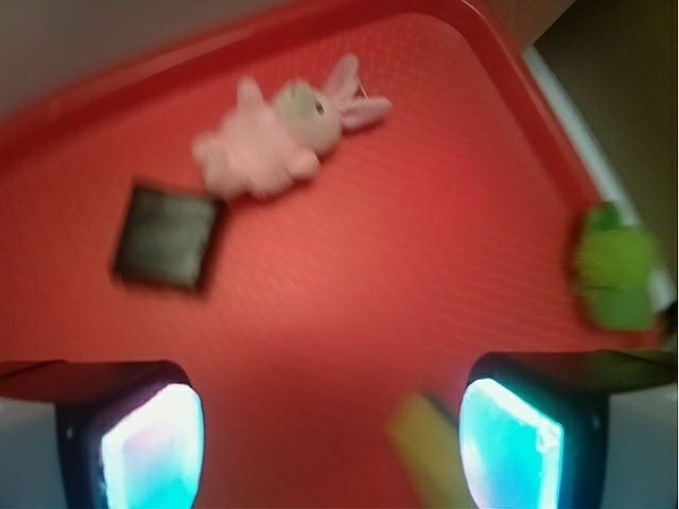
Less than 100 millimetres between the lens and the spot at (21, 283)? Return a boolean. false
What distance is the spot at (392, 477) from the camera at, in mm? 184 millimetres
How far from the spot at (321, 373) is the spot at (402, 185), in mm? 119 millimetres
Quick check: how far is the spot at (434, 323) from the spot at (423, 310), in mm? 10 millimetres
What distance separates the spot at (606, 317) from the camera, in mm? 193 millimetres
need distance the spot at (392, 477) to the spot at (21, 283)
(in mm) 226 millimetres
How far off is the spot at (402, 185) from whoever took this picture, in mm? 209 millimetres
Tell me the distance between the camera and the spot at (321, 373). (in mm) 188 millimetres
